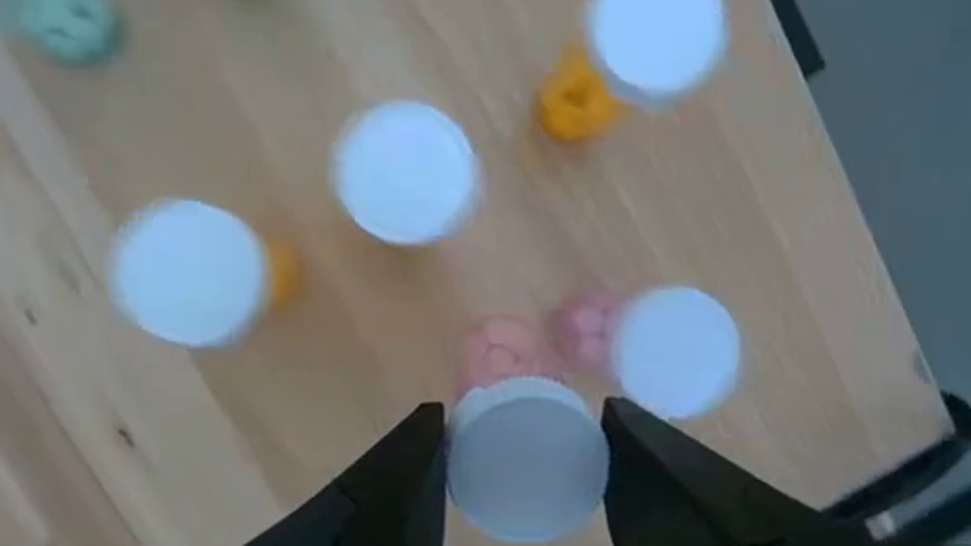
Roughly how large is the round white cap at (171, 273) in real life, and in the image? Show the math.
True span: about 2.8 cm
Edge pixels: (112, 273), (268, 273)
Span in the image = 268 - 112 = 156 px
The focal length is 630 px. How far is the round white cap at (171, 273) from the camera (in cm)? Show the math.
Distance from the camera = focal length * true span / span in the image = 630 * 2.8 / 156 = 11.3 cm
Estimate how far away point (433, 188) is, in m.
0.12
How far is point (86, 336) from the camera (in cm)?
31.2
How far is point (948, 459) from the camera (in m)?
0.20
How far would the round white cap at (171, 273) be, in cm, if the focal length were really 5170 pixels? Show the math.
Distance from the camera = focal length * true span / span in the image = 5170 * 2.8 / 156 = 92.8 cm
